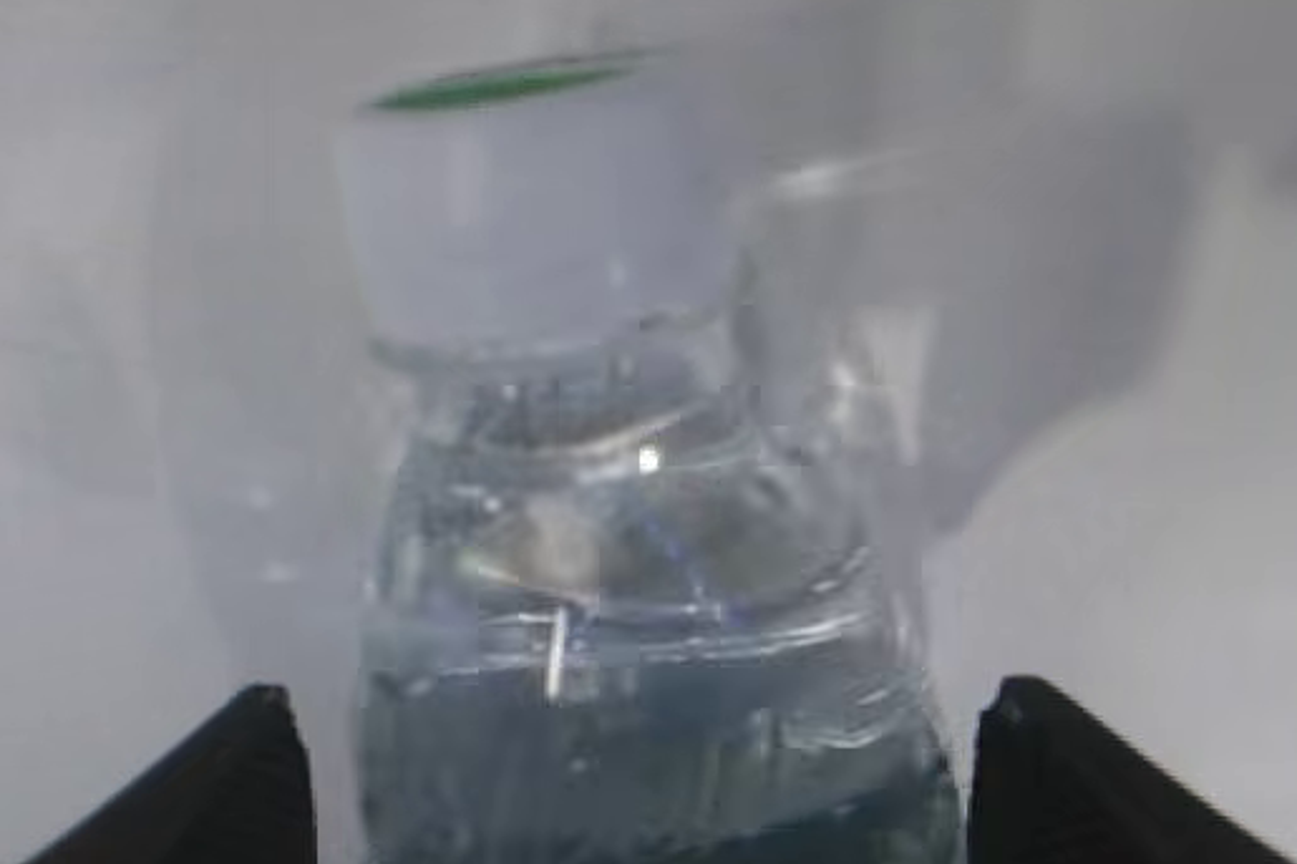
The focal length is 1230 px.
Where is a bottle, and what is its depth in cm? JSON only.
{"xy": [658, 797], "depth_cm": 14.2}
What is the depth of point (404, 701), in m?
0.15
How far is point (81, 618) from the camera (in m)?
0.15
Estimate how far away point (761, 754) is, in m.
0.14
